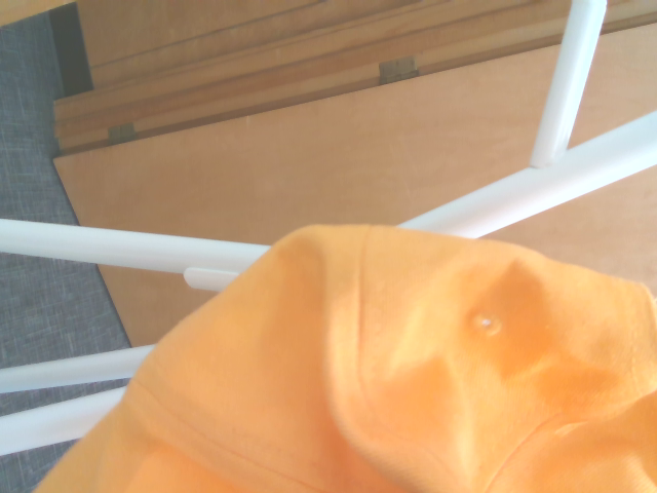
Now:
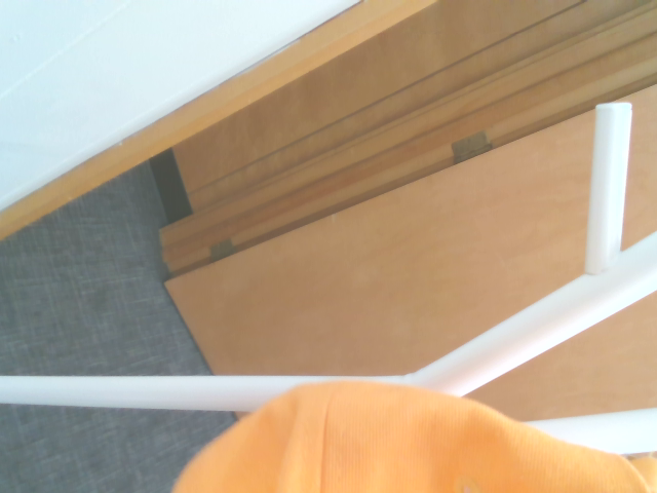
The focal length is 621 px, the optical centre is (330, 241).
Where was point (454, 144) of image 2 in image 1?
[382, 64]
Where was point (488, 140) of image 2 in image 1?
[415, 66]
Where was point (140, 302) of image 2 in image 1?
[24, 175]
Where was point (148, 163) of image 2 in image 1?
[48, 25]
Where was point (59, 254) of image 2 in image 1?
out of view
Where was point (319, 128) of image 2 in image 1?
[246, 21]
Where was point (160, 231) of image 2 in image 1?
[55, 103]
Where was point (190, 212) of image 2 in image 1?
[91, 87]
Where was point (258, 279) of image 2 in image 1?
[158, 172]
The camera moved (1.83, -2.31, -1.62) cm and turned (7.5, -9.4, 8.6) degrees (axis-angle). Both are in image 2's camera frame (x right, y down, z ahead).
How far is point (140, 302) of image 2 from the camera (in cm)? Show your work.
In image 1: (24, 175)
Lens distortion: small
With the camera's turn undone = (24, 175) rotated by (-7.5, 9.4, -8.6) degrees = (142, 294)
Disparity in y = 294 - 302 = -8 px, too small to triangulate
Depth ≈ 193.6 cm
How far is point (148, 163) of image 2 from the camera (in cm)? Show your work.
In image 1: (48, 25)
Lens distortion: small
With the camera's turn undone = (48, 25) rotated by (-7.5, 9.4, -8.6) degrees = (149, 155)
Disparity in y = 155 - 163 = -8 px, too small to triangulate
Depth ≈ 214.3 cm
